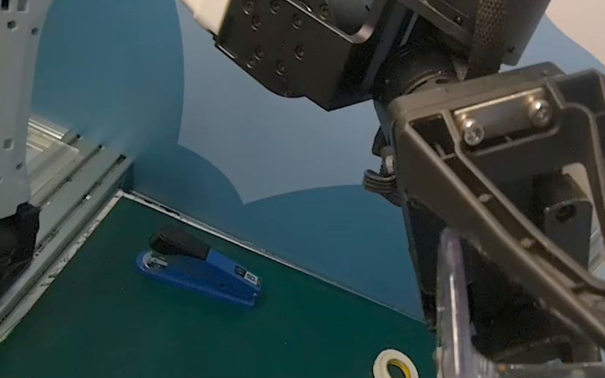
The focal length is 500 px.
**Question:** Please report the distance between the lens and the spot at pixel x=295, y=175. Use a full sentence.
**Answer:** From where the picture was taken, the spot at pixel x=295, y=175 is about 81.2 centimetres away.

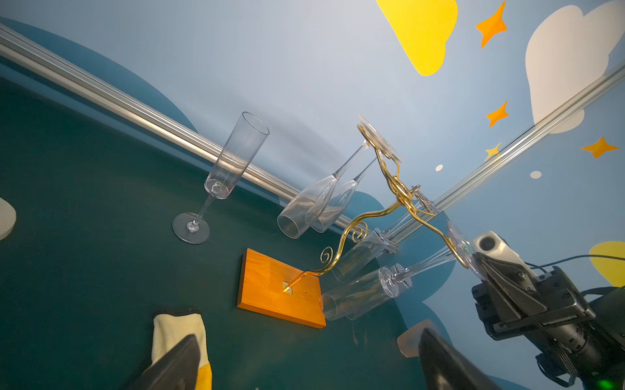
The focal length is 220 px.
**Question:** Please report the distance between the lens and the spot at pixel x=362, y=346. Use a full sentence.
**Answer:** From where the picture was taken, the spot at pixel x=362, y=346 is about 55.2 centimetres away.

